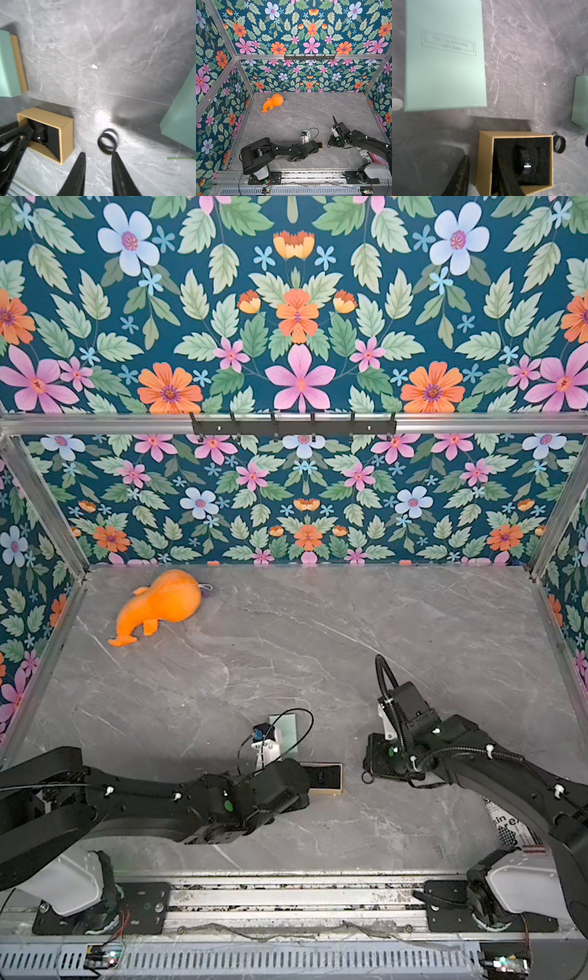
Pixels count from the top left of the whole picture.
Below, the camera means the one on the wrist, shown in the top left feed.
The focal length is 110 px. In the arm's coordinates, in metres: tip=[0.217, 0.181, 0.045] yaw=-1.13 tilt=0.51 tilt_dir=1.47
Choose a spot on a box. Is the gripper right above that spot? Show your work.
Box: pixel (66, 135)
Going straight down, the gripper lands at: (109, 136)
Offset right in the picture ~ -0.050 m
Offset up in the picture ~ -0.004 m
Picture right, in the arm's axes = (cos(yaw), sin(yaw)) = (cos(-1.13), sin(-1.13)) = (0.427, -0.904)
Picture up, in the arm's axes = (-sin(yaw), cos(yaw)) = (0.904, 0.427)
Move = offset right * picture right + offset up * picture up = -0.050 * (0.427, -0.904) + (-0.004) * (0.904, 0.427) = (-0.025, 0.043) m
New position = tip + move = (0.217, 0.181) + (-0.025, 0.043) = (0.192, 0.224) m
Distance to move = sqrt((-0.025)**2 + 0.043**2) = 0.050 m
Lined up (within 0.02 m)? 0.050 >= 0.02, so no
